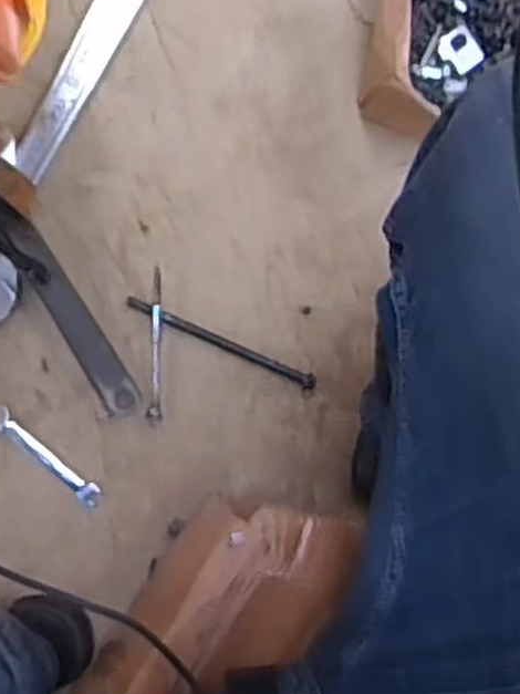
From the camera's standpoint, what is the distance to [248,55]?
31.66 inches

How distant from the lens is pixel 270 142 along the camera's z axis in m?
0.808

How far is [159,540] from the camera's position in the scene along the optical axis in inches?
31.32

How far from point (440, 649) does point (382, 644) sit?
35mm

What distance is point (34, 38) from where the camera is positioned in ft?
1.793

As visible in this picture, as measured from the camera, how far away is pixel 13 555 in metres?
0.779

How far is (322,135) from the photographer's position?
0.807 meters

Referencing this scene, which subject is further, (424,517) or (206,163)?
(206,163)

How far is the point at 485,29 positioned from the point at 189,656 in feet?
1.987

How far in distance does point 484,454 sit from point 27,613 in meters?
0.491

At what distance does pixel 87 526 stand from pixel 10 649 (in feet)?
0.522

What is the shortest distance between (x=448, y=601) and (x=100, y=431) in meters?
0.427

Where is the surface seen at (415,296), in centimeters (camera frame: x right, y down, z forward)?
(7.5, -2.4, 42.4)

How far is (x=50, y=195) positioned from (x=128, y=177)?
0.074 meters

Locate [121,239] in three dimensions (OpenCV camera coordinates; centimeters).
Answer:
(-12.7, -9.8, 78.6)

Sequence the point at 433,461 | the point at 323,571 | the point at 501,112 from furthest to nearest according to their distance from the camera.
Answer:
1. the point at 323,571
2. the point at 433,461
3. the point at 501,112

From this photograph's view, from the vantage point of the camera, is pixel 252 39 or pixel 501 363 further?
pixel 252 39

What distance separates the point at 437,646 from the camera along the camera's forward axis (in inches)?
17.81

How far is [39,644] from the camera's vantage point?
2.247 ft

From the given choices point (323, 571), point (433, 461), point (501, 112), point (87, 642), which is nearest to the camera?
point (501, 112)

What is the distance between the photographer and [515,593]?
41.9 centimetres

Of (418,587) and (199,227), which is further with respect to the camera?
(199,227)

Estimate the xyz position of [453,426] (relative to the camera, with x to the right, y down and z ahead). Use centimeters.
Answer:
(9.4, 3.9, 42.2)
